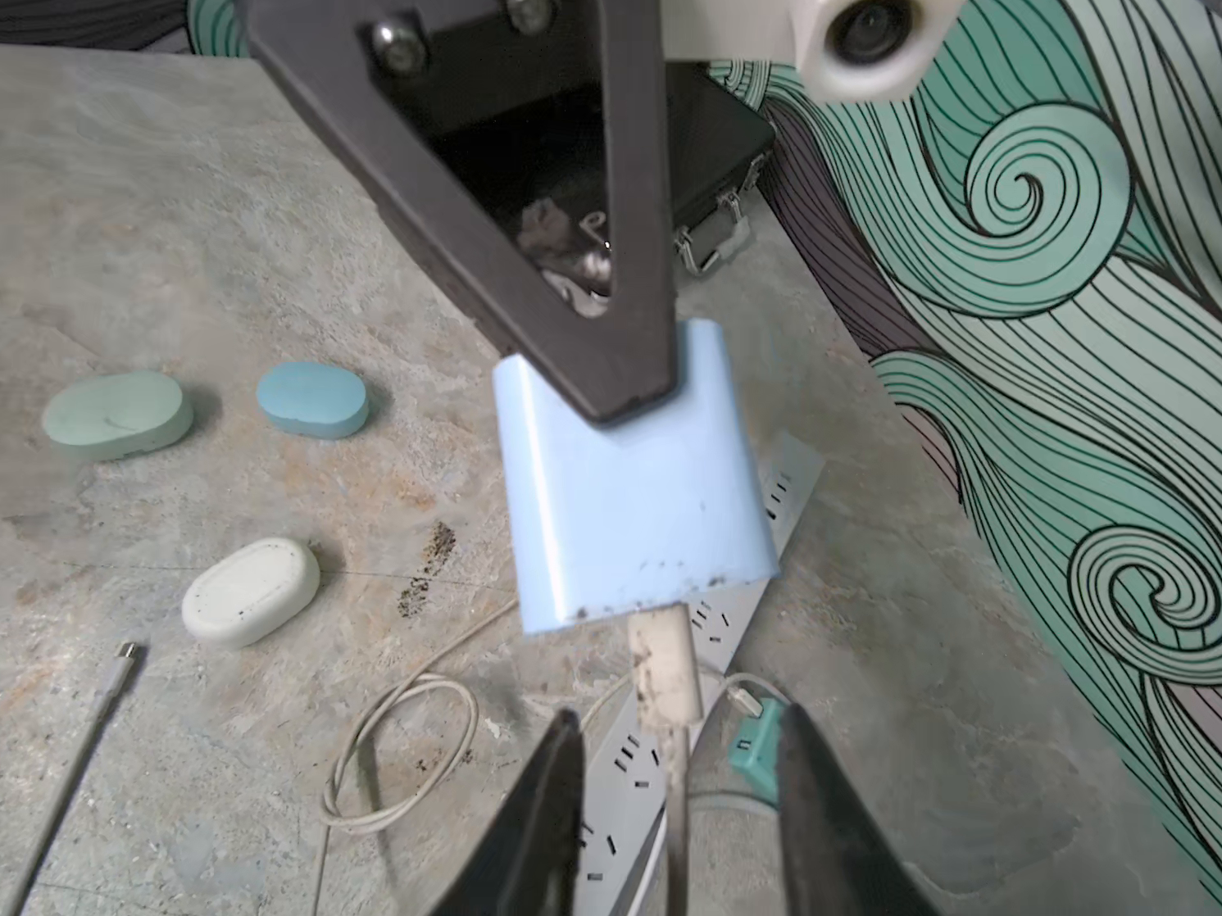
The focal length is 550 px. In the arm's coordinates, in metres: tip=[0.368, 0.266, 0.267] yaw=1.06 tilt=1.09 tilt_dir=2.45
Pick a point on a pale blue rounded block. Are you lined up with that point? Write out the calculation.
Pale blue rounded block: at (311, 398)
Going straight down, the gripper lands at: (671, 737)
Offset right in the image ≈ -0.159 m
Offset up in the image ≈ 0.196 m
Image right, in the arm's axes = (cos(yaw), sin(yaw)) = (cos(1.06), sin(1.06)) = (0.489, 0.872)
Image up, in the arm's axes = (-sin(yaw), cos(yaw)) = (-0.872, 0.489)
Move = offset right · image right + offset up · image up = -0.159 · (0.489, 0.872) + 0.196 · (-0.872, 0.489) = (-0.249, -0.043) m
New position = tip + move = (0.368, 0.266) + (-0.249, -0.043) = (0.119, 0.223) m
Distance to move = √((-0.249)² + (-0.043)²) = 0.253 m
Lined up (within 0.02 m)? 0.253 ≥ 0.02, so no
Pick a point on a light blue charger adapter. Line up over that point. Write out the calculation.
Light blue charger adapter: at (633, 501)
Going straight down, the gripper lands at: (671, 737)
Offset right in the image ≈ -0.016 m
Offset up in the image ≈ 0.028 m
Image right, in the arm's axes = (cos(yaw), sin(yaw)) = (cos(1.06), sin(1.06)) = (0.489, 0.872)
Image up, in the arm's axes = (-sin(yaw), cos(yaw)) = (-0.872, 0.489)
Move = offset right · image right + offset up · image up = -0.016 · (0.489, 0.872) + 0.028 · (-0.872, 0.489) = (-0.032, 0.000) m
New position = tip + move = (0.368, 0.266) + (-0.032, 0.000) = (0.336, 0.266) m
Distance to move = √((-0.032)² + 0.000²) = 0.032 m
Lined up to begin with (within 0.02 m)? 0.032 ≥ 0.02, so no
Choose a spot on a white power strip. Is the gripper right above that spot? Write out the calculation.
White power strip: at (623, 787)
Going straight down, the gripper lands at: (671, 737)
Offset right in the image ≈ 0.058 m (measured in the arm's xy plane; from this camera angle, the point appears left of the landing spot)
Offset up in the image ≈ 0.003 m
Image right, in the arm's axes = (cos(yaw), sin(yaw)) = (cos(1.06), sin(1.06)) = (0.489, 0.872)
Image up, in the arm's axes = (-sin(yaw), cos(yaw)) = (-0.872, 0.489)
Move = offset right · image right + offset up · image up = 0.058 · (0.489, 0.872) + 0.003 · (-0.872, 0.489) = (0.026, 0.052) m
New position = tip + move = (0.368, 0.266) + (0.026, 0.052) = (0.394, 0.318) m
Distance to move = √(0.026² + 0.052²) = 0.058 m
Lined up (within 0.02 m)? 0.058 ≥ 0.02, so no
